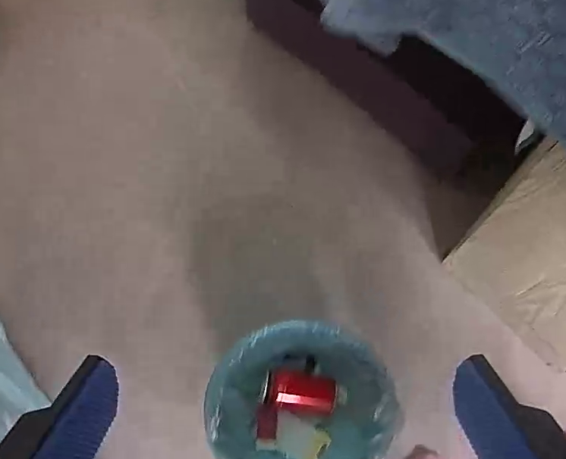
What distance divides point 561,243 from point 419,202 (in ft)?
1.377

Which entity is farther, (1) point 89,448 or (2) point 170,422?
(2) point 170,422

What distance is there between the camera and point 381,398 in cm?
57.1

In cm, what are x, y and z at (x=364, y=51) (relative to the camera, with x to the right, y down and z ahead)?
(15.9, -35.0, 86.5)

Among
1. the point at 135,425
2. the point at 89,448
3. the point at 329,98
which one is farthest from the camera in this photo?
the point at 329,98

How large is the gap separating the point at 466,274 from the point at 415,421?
29.4 centimetres

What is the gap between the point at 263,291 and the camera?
2.907 ft

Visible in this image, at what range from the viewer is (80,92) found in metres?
1.079

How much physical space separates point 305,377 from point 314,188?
424mm

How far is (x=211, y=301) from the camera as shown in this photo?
880mm

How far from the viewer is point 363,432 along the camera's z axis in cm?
59.2

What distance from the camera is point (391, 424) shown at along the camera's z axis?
54.5 cm

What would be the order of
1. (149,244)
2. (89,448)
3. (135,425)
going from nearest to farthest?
1. (89,448)
2. (135,425)
3. (149,244)

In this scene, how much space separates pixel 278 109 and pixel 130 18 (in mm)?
545

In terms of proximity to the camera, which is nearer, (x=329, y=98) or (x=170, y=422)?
(x=170, y=422)

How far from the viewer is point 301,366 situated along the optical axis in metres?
0.699

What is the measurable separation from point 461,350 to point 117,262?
27.76 inches

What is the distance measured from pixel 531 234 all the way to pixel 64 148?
3.236 feet

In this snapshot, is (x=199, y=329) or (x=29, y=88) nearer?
(x=199, y=329)

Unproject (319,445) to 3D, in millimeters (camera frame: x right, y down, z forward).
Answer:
(56, 339, 677)

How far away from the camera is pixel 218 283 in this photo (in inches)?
35.17

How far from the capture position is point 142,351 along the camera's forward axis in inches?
33.08

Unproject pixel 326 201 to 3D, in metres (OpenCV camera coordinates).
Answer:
(0.089, -0.059, 0.956)
